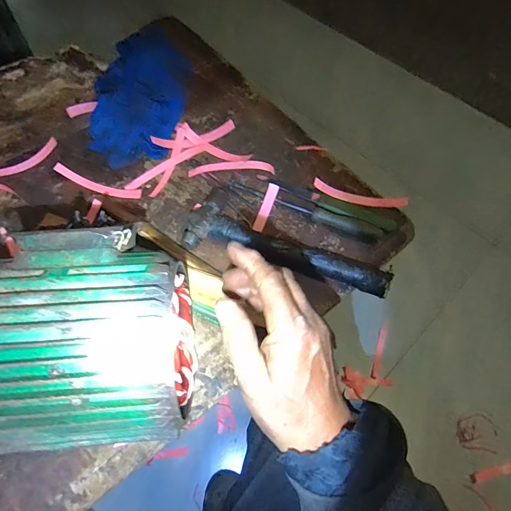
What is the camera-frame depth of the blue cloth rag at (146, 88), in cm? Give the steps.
Edges: (150, 24), (130, 163)
Real size parallel to the image plane ≈ 25.2 cm
Apparent size = √((150 − 130)² + (163 − 24)²) = 140 px
Focal length ≈ 370 px
Distance = focal length × real size / apparent size = 370 × 25.2 / 140 = 66.6 cm
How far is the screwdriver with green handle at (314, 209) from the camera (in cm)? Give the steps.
Edges: (230, 184), (395, 230)
Real size parallel to the image plane ≈ 26.7 cm
Apparent size = √((395 − 230)² + (230 − 184)²) = 171 px
Distance = focal length × real size / apparent size = 370 × 26.7 / 171 = 57.8 cm
